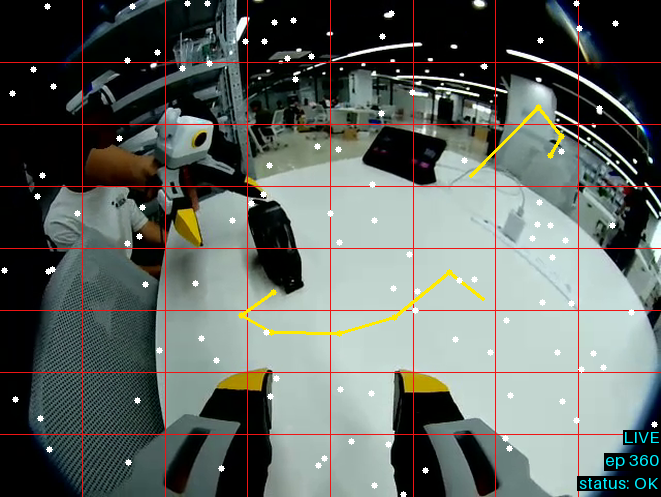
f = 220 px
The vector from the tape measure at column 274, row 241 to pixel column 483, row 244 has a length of 318 mm.
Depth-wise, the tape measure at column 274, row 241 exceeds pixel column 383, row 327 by 38 mm.
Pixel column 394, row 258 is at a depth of 283 mm.
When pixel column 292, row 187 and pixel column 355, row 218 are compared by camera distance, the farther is pixel column 292, row 187.
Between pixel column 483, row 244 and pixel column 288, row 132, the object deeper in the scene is pixel column 288, row 132.
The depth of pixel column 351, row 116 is 3805 mm.
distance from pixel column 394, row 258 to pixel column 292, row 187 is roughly 322 mm
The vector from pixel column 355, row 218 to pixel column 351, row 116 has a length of 4565 mm.
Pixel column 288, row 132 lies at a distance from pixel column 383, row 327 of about 5260 mm.
